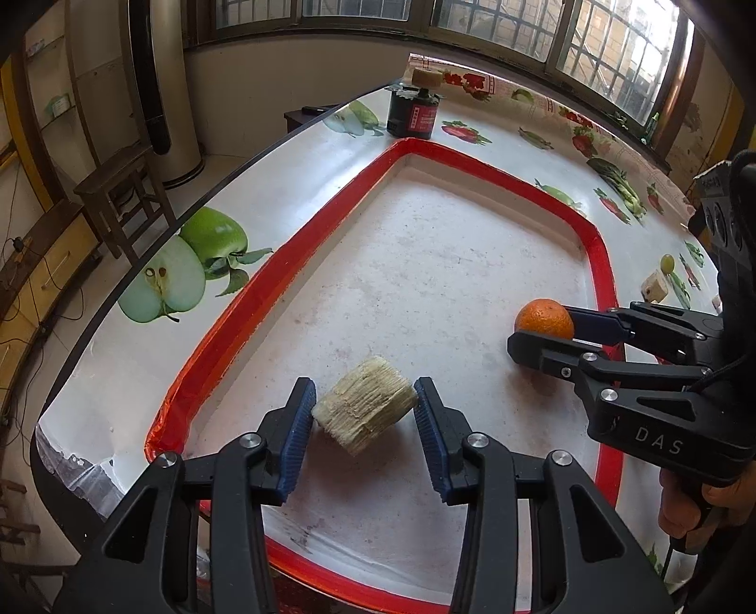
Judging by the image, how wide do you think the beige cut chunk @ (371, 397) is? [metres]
0.036 m
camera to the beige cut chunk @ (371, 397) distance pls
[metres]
0.106 m
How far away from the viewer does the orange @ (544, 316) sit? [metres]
0.132 m
